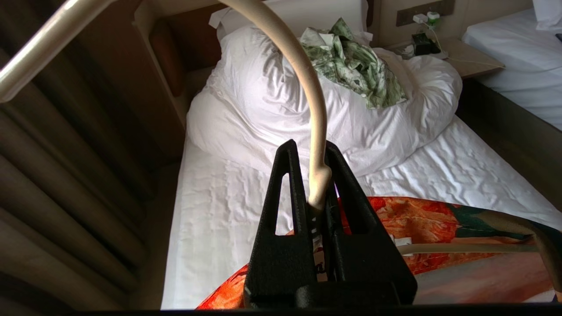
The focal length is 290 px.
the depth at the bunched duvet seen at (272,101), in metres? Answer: 0.938 m
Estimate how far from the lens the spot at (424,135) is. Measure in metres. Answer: 1.004 m
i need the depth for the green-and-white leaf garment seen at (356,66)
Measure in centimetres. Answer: 90.3 cm
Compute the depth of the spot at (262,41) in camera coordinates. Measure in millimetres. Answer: 936 mm
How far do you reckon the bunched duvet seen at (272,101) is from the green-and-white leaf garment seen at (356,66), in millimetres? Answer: 288 mm
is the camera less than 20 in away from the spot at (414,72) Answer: no
